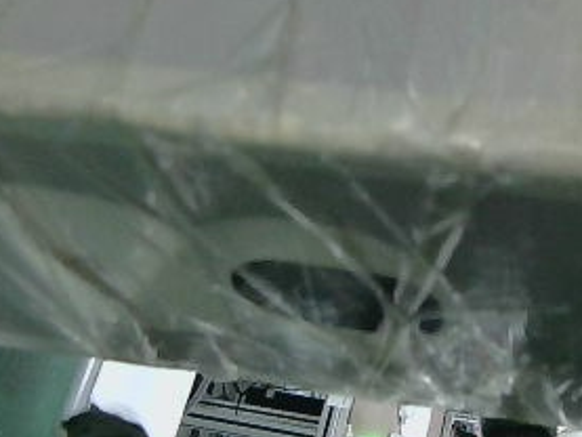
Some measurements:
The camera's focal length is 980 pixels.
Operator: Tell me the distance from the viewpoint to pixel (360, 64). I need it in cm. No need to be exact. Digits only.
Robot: 10
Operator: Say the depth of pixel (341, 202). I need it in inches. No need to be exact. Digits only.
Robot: 4
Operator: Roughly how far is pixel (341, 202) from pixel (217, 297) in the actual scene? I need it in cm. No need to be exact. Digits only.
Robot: 4
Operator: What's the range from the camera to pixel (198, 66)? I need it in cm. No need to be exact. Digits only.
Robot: 11
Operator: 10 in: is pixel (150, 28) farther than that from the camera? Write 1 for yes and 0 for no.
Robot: 0
